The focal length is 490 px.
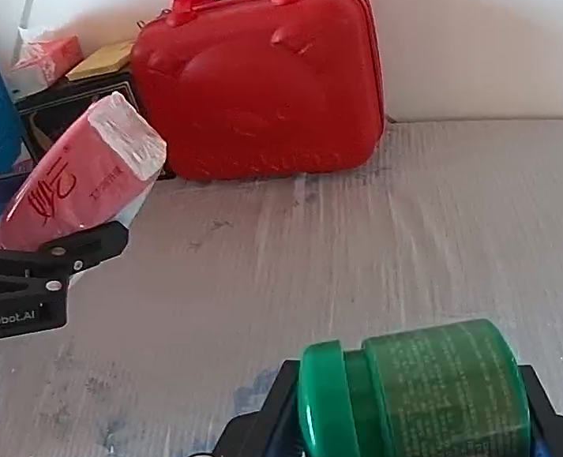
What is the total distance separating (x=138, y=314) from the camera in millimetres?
535

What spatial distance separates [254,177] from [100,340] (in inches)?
11.80

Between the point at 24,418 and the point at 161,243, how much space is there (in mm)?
281

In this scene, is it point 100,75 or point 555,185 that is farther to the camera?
point 100,75

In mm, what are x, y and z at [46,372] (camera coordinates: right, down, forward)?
(-285, 159, 506)

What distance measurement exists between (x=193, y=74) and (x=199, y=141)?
94 millimetres

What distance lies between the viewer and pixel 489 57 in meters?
0.598

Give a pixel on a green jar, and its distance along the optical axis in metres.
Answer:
[413,412], 0.086 metres

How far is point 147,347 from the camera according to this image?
0.496 m

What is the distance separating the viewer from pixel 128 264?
0.606 meters

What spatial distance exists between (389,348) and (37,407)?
1.678 ft

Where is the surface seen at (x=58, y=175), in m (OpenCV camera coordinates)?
(-0.113, -0.026, 0.223)

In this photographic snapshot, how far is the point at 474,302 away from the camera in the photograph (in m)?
0.426

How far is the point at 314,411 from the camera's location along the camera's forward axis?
93 millimetres

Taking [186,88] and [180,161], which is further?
[180,161]

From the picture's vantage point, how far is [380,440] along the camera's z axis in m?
0.087

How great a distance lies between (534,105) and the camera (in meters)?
0.625

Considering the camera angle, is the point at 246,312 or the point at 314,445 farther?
the point at 246,312
